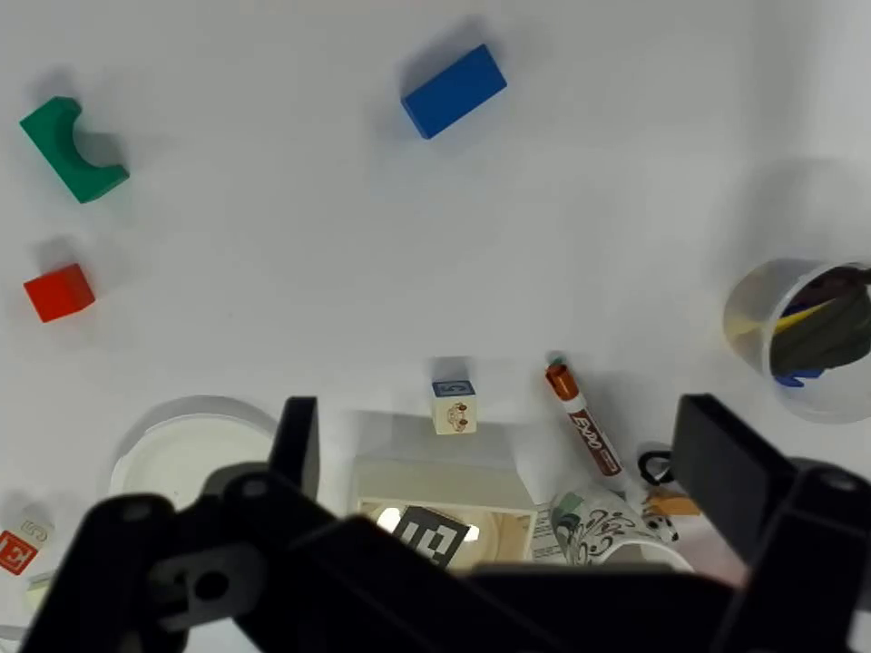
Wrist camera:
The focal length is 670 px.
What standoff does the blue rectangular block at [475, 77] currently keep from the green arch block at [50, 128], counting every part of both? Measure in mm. 192
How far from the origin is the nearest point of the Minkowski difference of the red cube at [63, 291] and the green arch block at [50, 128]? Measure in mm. 51
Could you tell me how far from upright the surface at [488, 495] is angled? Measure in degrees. 0
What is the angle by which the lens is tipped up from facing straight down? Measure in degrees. 18
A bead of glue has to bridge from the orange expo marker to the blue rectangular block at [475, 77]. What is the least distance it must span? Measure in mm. 191
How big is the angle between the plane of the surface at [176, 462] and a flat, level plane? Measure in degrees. 6
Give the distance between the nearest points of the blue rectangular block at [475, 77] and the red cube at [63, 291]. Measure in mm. 252
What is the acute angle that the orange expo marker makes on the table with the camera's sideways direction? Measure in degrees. 60
